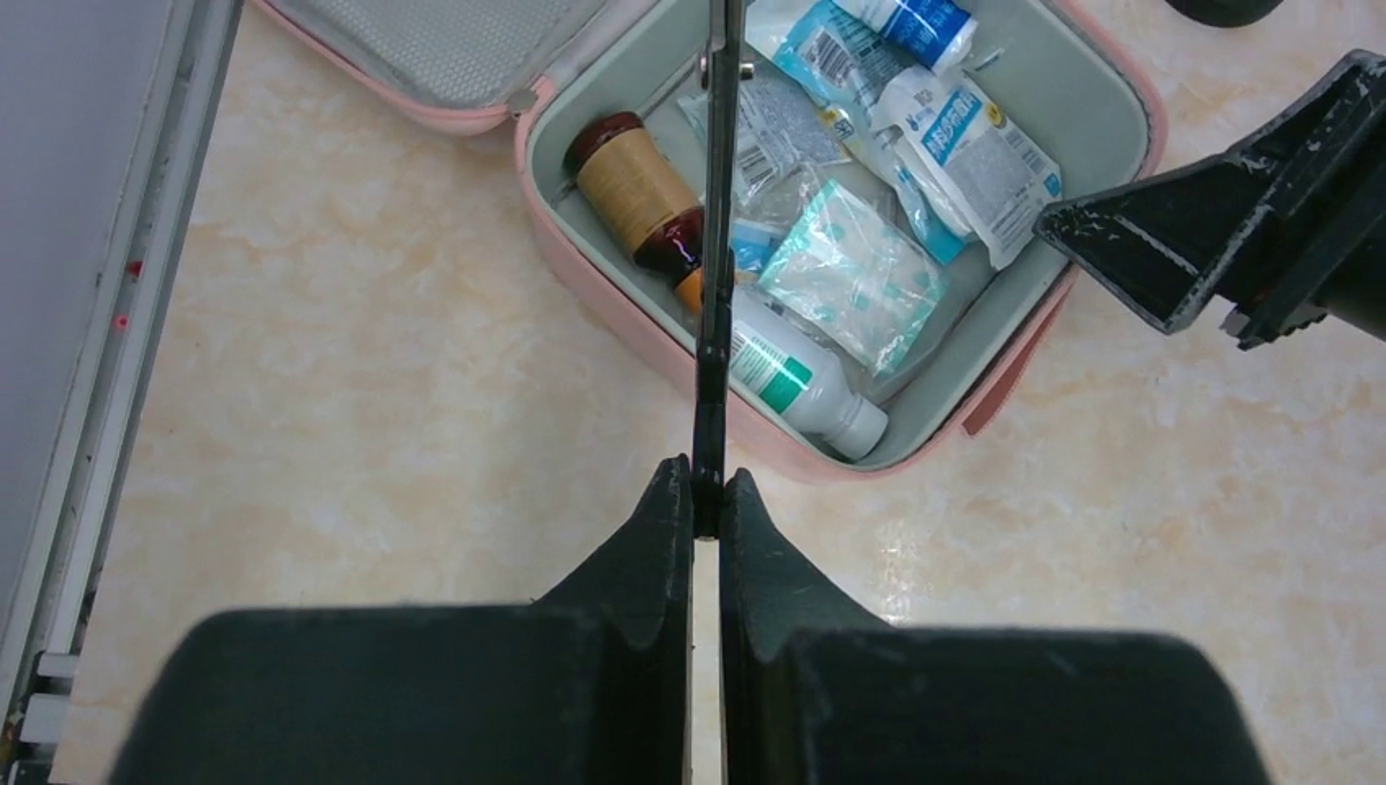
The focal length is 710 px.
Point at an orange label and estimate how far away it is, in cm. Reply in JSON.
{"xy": [638, 192], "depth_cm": 33.2}
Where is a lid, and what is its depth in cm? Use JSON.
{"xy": [455, 53], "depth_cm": 31.1}
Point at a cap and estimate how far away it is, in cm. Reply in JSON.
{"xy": [853, 440], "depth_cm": 33.8}
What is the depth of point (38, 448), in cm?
34.2
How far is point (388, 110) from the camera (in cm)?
37.2
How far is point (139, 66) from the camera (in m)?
0.371
